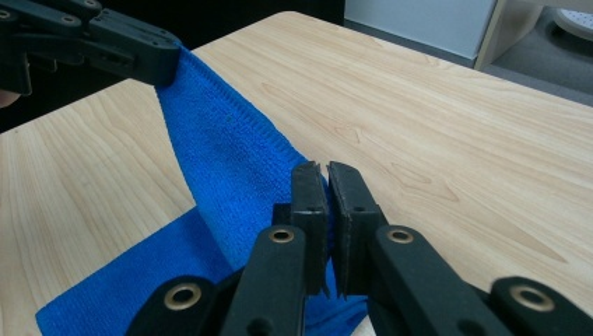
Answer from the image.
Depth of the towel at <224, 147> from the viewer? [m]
0.140

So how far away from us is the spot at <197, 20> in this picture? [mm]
1170

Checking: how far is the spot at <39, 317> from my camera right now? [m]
0.192

